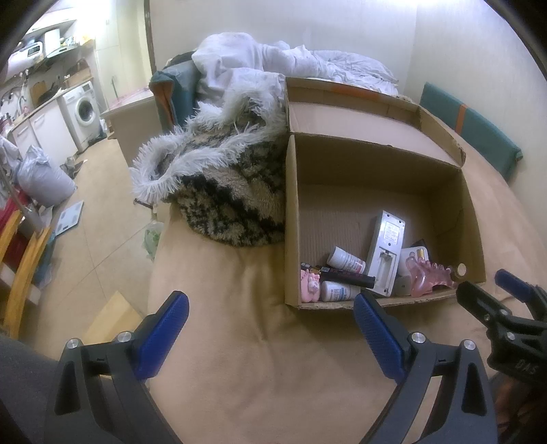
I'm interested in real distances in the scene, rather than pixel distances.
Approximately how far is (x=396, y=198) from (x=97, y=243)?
1.29 meters

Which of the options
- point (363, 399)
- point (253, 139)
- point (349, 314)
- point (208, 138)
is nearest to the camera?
point (363, 399)

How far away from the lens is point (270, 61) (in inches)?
25.93

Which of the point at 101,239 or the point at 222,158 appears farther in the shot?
the point at 101,239

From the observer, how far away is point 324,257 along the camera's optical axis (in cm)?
28.0

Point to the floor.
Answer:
(85,212)

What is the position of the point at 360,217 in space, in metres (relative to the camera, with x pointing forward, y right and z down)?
(0.302, 0.137, -0.023)

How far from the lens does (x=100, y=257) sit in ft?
2.67

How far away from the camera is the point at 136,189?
0.30 metres

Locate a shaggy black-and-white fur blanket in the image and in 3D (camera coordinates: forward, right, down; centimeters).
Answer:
(225, 178), at (27.6, -6.2, -7.4)

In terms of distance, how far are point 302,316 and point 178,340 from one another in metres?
0.15

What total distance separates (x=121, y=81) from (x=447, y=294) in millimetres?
3643

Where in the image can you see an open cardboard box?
(291, 222)

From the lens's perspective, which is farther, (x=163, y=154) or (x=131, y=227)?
(x=131, y=227)

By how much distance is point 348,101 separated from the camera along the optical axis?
1.068 ft

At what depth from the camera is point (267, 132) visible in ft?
0.91

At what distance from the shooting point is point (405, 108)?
0.32 m

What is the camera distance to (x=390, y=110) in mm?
327

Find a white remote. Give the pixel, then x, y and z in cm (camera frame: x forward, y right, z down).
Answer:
(384, 252), at (26.3, 15.8, 2.9)

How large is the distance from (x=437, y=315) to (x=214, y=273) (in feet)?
1.13

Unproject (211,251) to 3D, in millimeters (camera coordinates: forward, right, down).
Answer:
(296, -86, 28)
